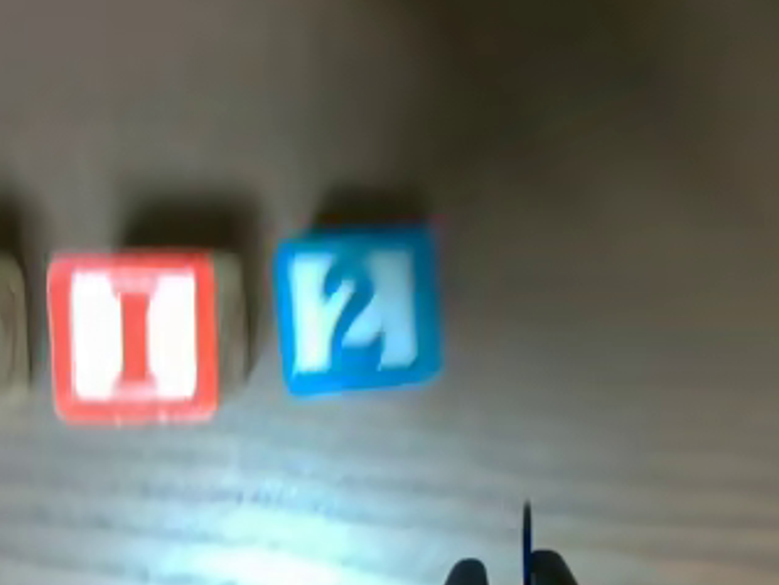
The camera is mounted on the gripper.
For the block located at <355, 276>, the width is 3.1 cm.
The scene depth at the block located at <355, 276> is 15.3 cm.
